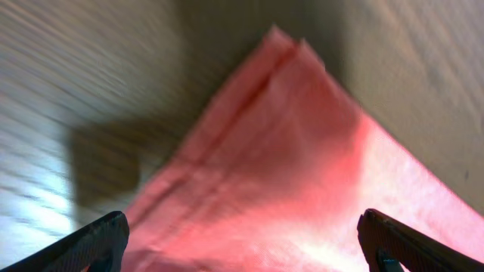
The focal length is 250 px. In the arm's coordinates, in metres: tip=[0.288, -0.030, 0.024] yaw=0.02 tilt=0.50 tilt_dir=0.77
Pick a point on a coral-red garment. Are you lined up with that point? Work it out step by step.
Coral-red garment: pixel (286, 162)
Where the gripper would land: (216, 192)
Gap right in the picture ≈ 0.041 m
Gap up in the picture ≈ 0.014 m
Picture right, in the arm's axes = (cos(yaw), sin(yaw)) = (cos(0.02), sin(0.02)) = (1.000, 0.020)
Picture up, in the arm's axes = (-sin(yaw), cos(yaw)) = (-0.020, 1.000)
Move = gap right * picture right + gap up * picture up = 0.041 * (1.000, 0.020) + 0.014 * (-0.020, 1.000) = (0.041, 0.015) m
Target = tip + move = (0.288, -0.030) + (0.041, 0.015) = (0.329, -0.015) m
Length of the move = sqrt(0.041^2 + 0.015^2) = 0.044 m
Lined up (within 0.02 m)? 0.044 >= 0.02, so no
